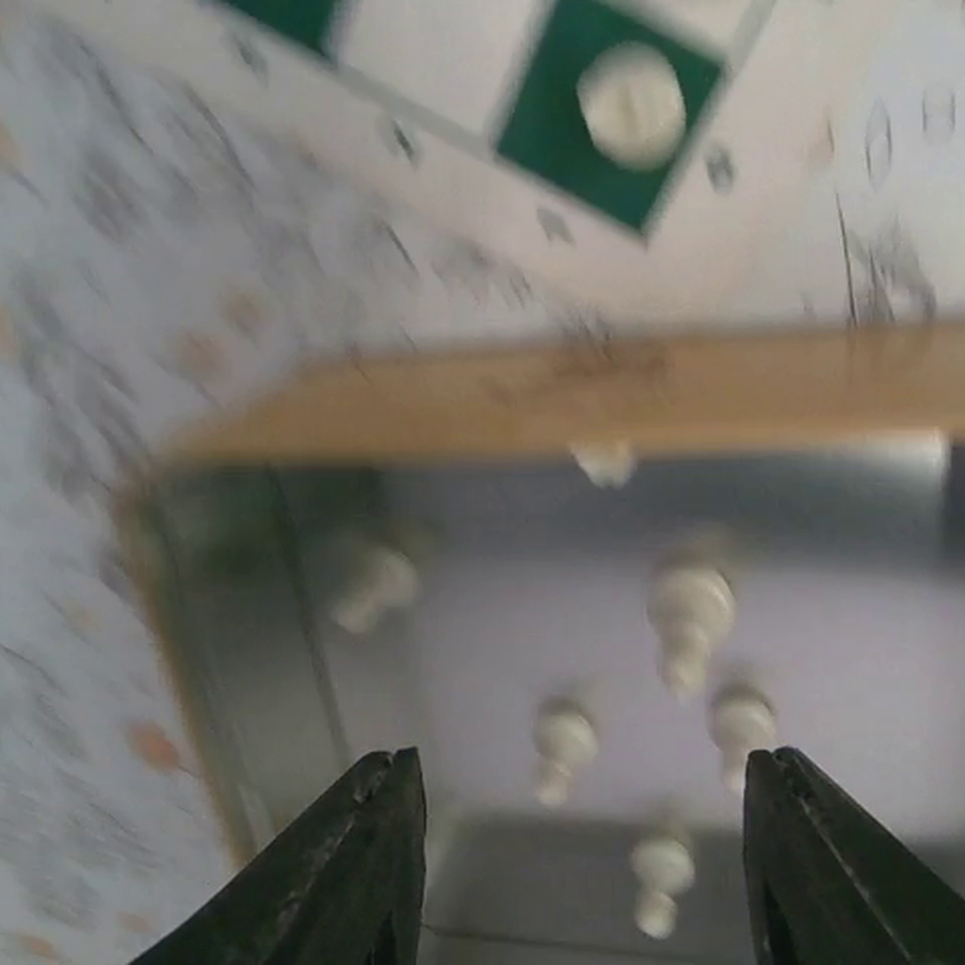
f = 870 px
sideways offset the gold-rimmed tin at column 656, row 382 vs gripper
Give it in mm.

13 millimeters right

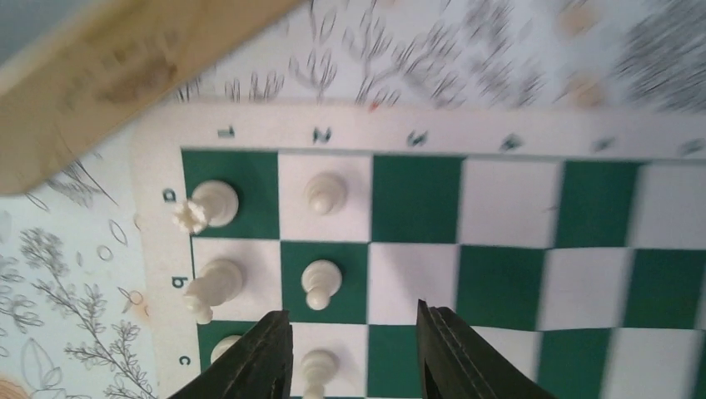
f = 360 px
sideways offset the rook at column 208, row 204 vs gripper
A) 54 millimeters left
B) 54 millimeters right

A

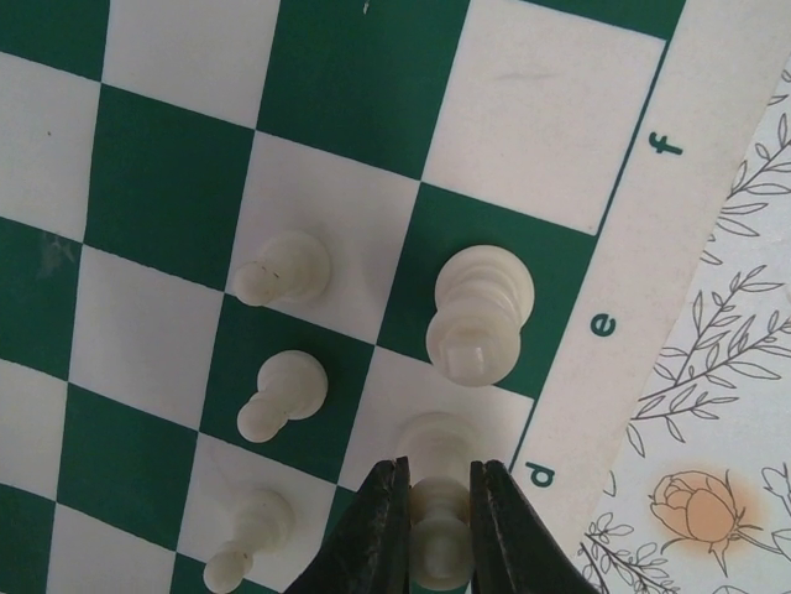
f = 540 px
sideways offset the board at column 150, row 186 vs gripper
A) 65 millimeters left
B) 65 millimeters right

A

